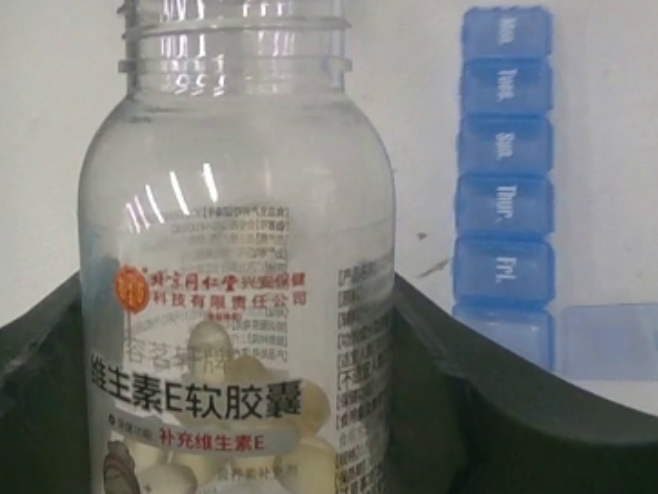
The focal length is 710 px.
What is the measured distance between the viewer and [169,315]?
0.094m

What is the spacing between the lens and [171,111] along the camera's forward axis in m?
0.095

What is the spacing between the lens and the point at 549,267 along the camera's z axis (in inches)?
11.66

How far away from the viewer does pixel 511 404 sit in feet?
0.263

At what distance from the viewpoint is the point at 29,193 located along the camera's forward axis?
36.9 centimetres

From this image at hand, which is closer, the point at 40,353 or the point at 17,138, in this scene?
the point at 40,353

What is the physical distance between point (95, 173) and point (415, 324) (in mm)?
53

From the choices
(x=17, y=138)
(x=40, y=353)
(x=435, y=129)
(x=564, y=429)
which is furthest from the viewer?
(x=17, y=138)

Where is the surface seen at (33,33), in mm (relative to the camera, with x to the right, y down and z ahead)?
(-179, -130, 404)

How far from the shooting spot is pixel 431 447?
0.323 ft

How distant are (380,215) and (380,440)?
3.5 centimetres

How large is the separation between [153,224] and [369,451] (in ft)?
0.155

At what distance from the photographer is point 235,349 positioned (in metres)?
0.095

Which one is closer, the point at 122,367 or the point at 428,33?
the point at 122,367

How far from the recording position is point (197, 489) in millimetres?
98

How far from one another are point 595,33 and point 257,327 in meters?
0.311

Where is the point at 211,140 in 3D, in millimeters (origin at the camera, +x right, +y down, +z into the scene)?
(-16, -14, 93)

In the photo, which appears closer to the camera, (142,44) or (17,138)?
(142,44)

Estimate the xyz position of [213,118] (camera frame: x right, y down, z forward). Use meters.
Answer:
(-0.016, -0.017, 0.094)

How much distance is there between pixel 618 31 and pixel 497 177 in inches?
4.17

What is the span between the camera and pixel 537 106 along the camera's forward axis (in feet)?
1.040

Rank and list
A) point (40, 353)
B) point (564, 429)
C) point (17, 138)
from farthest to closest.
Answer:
point (17, 138) > point (40, 353) > point (564, 429)

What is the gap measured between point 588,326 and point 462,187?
0.075 m
